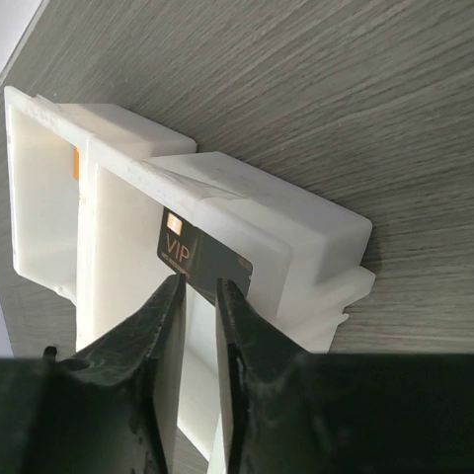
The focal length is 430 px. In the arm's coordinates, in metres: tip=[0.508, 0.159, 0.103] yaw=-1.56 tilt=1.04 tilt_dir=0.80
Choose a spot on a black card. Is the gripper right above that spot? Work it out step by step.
Black card: at (196, 256)
Where the gripper would land: (335, 249)
Offset right in the picture ≈ -0.048 m
Offset up in the picture ≈ -0.005 m
Picture right, in the arm's axes = (cos(yaw), sin(yaw)) = (cos(-1.56), sin(-1.56)) = (0.011, -1.000)
Picture up, in the arm's axes = (-sin(yaw), cos(yaw)) = (1.000, 0.011)
Move = offset right × picture right + offset up × picture up = -0.048 × (0.011, -1.000) + (-0.005) × (1.000, 0.011) = (-0.006, 0.048) m
Target = tip + move = (0.508, 0.159) + (-0.006, 0.048) = (0.502, 0.207) m
Distance to move = √((-0.006)² + 0.048²) = 0.048 m
Lined up (within 0.02 m)? 0.048 ≥ 0.02, so no
